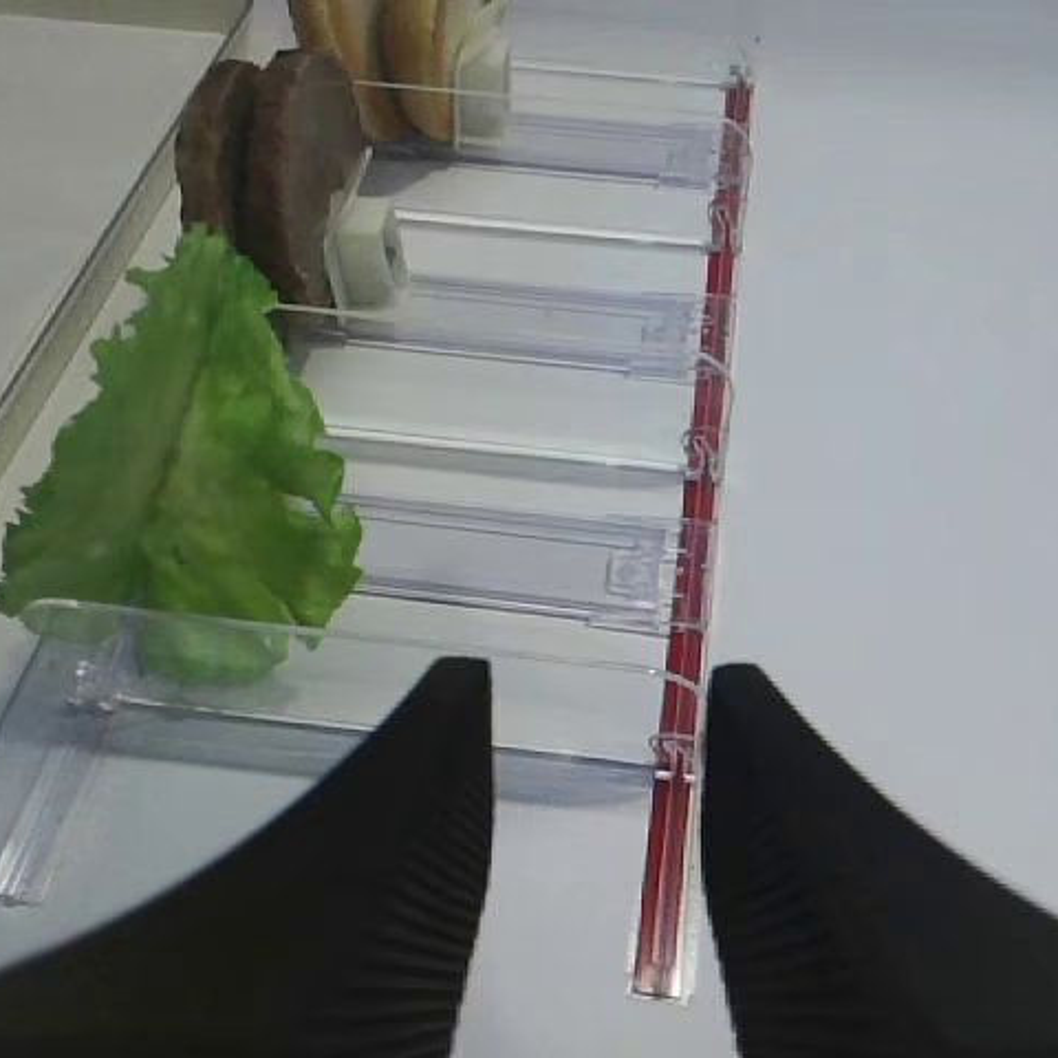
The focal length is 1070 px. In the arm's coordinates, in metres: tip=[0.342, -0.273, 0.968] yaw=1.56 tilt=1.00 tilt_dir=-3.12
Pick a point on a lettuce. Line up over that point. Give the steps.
Lettuce: at (188, 490)
Spot straight below the gripper: (639, 1017)
Error right in the picture: about -0.116 m
Error up in the picture: about 0.117 m
Picture right, in the arm's axes = (cos(yaw), sin(yaw)) = (cos(1.56), sin(1.56)) = (0.011, 1.000)
Picture up, in the arm's axes = (-sin(yaw), cos(yaw)) = (-1.000, 0.011)
Move = error right * picture right + error up * picture up = -0.116 * (0.011, 1.000) + 0.117 * (-1.000, 0.011) = (-0.118, -0.115) m
New position = tip + move = (0.342, -0.273) + (-0.118, -0.115) = (0.224, -0.388) m
Length of the move = sqrt((-0.118)^2 + (-0.115)^2) = 0.165 m
Lined up already (within 0.02 m)? 0.165 >= 0.02, so no
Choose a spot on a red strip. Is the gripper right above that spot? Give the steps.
Red strip: at (673, 814)
Spot straight below the gripper: (639, 1017)
Error right in the picture: about 0.009 m
Error up in the picture: about 0.050 m
Picture right, in the arm's axes = (cos(yaw), sin(yaw)) = (cos(1.56), sin(1.56)) = (0.011, 1.000)
Picture up, in the arm's axes = (-sin(yaw), cos(yaw)) = (-1.000, 0.011)
Move = error right * picture right + error up * picture up = 0.009 * (0.011, 1.000) + 0.050 * (-1.000, 0.011) = (-0.050, 0.010) m
New position = tip + move = (0.342, -0.273) + (-0.050, 0.010) = (0.292, -0.263) m
Length of the move = sqrt((-0.050)^2 + 0.010^2) = 0.051 m
Lined up (within 0.02 m)? 0.051 >= 0.02, so no
